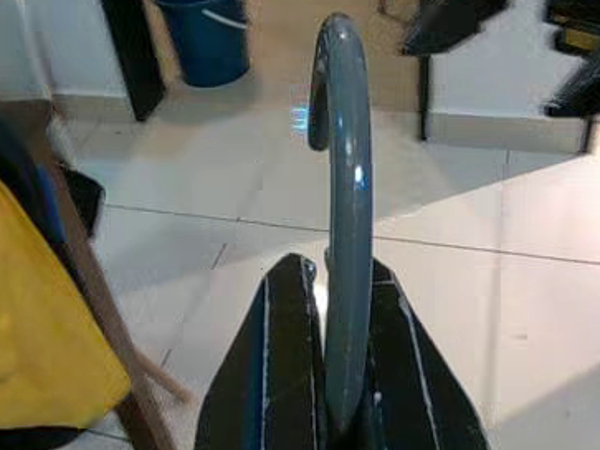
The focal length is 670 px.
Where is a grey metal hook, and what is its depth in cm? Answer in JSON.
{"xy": [338, 128], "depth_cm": 7.4}
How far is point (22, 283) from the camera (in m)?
0.46
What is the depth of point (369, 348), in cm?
7.7
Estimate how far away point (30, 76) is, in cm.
82.6
